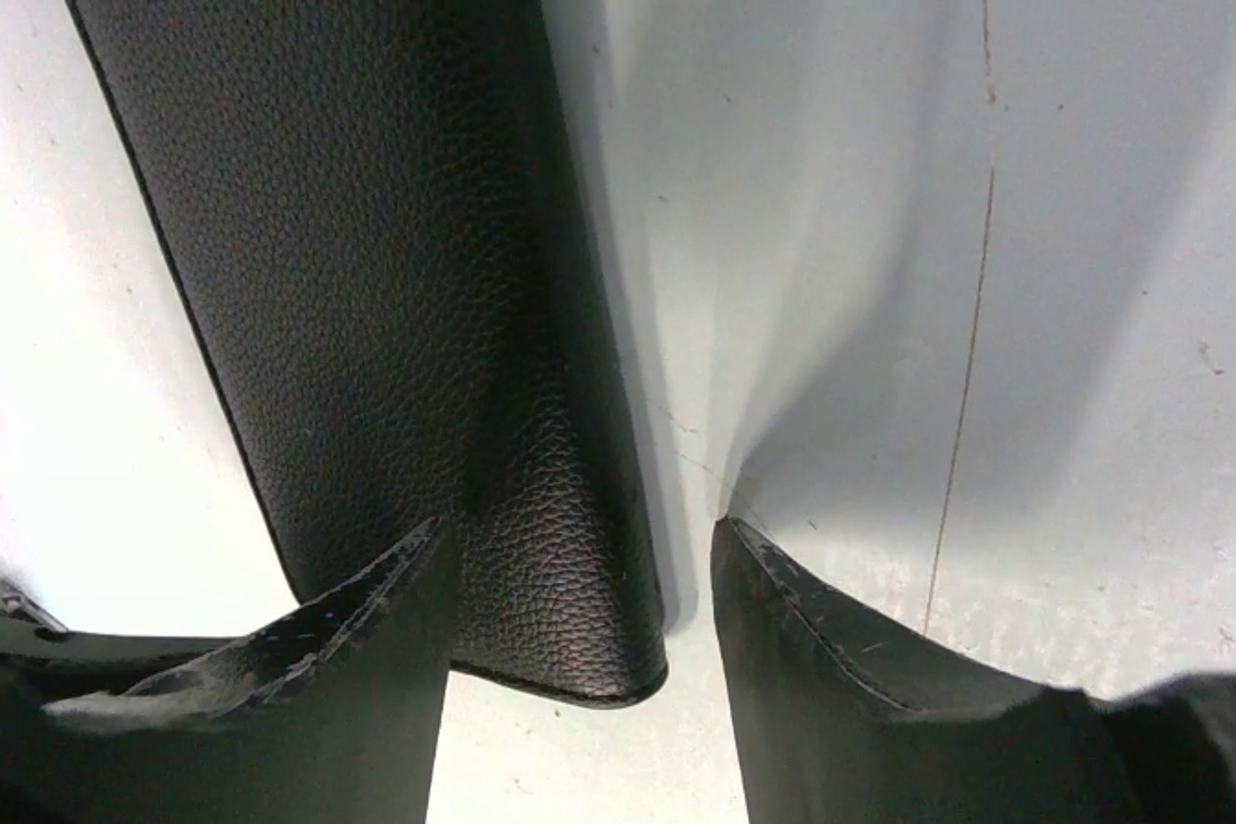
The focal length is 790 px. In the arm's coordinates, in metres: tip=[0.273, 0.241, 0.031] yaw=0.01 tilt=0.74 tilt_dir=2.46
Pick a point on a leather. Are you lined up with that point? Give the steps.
Leather: at (344, 127)
Where the gripper would land if lowered vertically: (596, 527)
Offset right in the picture ≈ -0.051 m
Offset up in the picture ≈ 0.071 m
Picture right, in the arm's axes = (cos(yaw), sin(yaw)) = (cos(0.01), sin(0.01)) = (1.000, 0.010)
Picture up, in the arm's axes = (-sin(yaw), cos(yaw)) = (-0.010, 1.000)
Move = offset right · picture right + offset up · picture up = -0.051 · (1.000, 0.010) + 0.071 · (-0.010, 1.000) = (-0.052, 0.070) m
Goal = tip + move = (0.273, 0.241) + (-0.052, 0.070) = (0.221, 0.311) m
Distance to move = √((-0.052)² + 0.070²) = 0.087 m
Lined up (within 0.02 m)? 0.087 ≥ 0.02, so no
